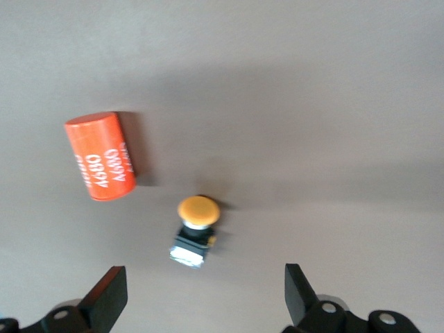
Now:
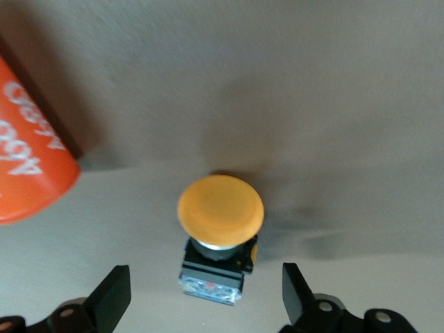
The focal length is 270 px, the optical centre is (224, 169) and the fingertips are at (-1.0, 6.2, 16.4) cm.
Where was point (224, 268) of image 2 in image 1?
[195, 242]
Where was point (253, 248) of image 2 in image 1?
[212, 236]
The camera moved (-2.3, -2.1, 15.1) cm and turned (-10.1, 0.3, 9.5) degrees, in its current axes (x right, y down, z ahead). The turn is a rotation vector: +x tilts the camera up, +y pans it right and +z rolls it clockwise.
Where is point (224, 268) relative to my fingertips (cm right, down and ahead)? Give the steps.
Match in image 1: (195, 242)
Lens distortion: small
With the camera's turn undone = (195, 242) rotated by (10.1, -0.3, -9.5) degrees = (203, 197)
Shift in y = 197 − 268 = -71 px
Pixels from centre = 197 − 169 = 28 px
Depth = (focal length × move down − pixels from centre × move ahead) / shift = (270 × (-2.1) − 28 × 15.1) / (-71) = (-567 − 422.8) / (-71) = -989.8 / (-71) = 13.9 cm
Right of the camera = (x − centre x) × depth / focal length = (224 − 224) × 13.9 / 270 = 0.0 cm
Down from the camera = (y − centre y) × depth / focal length = (268 − 169) × 13.9 / 270 = 5.1 cm
From the fingertips = (right, down, depth) − fingertips = (0.0, 5.1, 13.9) − (-1.0, 6.2, 16.4) = (1.0, -1.1, -2.5) cm
Between the fingers? maybe
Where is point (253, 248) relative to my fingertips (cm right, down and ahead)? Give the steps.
Match in image 1: (212, 236)
Lens distortion: small
With the camera's turn undone = (212, 236) rotated by (10.1, -0.3, -9.5) degrees = (218, 188)
Shift in y = 188 − 248 = -60 px
Pixels from centre = 188 − 169 = 19 px
Depth = (focal length × move down − pixels from centre × move ahead) / shift = (270 × (-2.1) − 19 × 15.1) / (-60) = (-567 − 286.9) / (-60) = -853.9 / (-60) = 14.2 cm
Right of the camera = (x − centre x) × depth / focal length = (253 − 224) × 14.2 / 270 = 1.5 cm
Down from the camera = (y − centre y) × depth / focal length = (248 − 169) × 14.2 / 270 = 4.2 cm
From the fingertips = (right, down, depth) − fingertips = (1.5, 4.2, 14.2) − (-1.0, 6.2, 16.4) = (2.5, -2.0, -2.2) cm
Between the fingers? no
